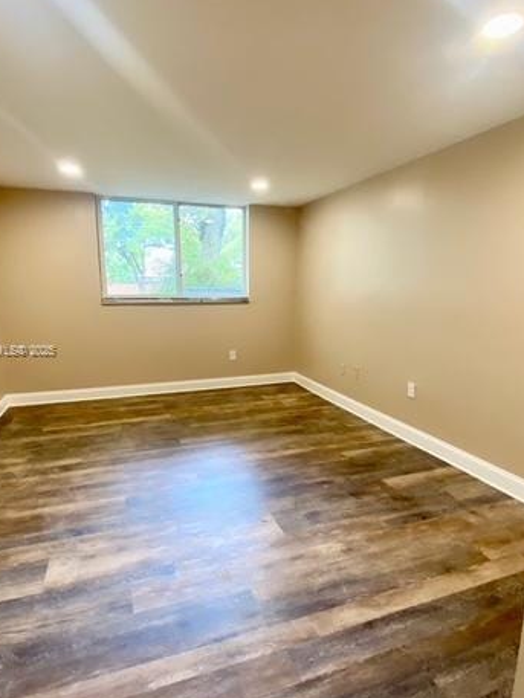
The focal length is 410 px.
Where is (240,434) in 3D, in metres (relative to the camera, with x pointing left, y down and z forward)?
(0.19, 0.73, 3.55)

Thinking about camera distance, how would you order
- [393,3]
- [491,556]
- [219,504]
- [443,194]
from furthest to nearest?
[443,194], [219,504], [491,556], [393,3]

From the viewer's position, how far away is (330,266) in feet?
14.6

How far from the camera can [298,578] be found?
1847 mm

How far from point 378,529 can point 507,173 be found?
2206 millimetres

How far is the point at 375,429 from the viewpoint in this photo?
3670 mm

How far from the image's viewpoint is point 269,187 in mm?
3954

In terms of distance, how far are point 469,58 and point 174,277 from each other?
346cm

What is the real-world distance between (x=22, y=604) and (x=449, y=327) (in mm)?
2945

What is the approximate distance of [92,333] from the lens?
173 inches

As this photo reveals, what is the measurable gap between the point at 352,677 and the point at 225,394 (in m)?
3.46

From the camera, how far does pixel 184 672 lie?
1390mm

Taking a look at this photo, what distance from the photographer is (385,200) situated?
356cm

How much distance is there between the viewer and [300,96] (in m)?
2.12

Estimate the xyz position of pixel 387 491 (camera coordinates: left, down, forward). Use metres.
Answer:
(-0.78, 0.89, 2.62)

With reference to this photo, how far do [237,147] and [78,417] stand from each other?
2.77 metres

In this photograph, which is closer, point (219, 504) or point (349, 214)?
point (219, 504)

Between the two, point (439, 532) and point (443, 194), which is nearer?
point (439, 532)

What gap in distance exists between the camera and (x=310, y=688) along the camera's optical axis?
53.2 inches

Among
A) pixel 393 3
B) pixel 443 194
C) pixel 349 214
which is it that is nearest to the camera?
pixel 393 3

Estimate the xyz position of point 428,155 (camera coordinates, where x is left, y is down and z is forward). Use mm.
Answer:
(-1204, -1412, 3082)

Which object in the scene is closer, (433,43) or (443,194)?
(433,43)

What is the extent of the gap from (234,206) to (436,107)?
2.84 metres
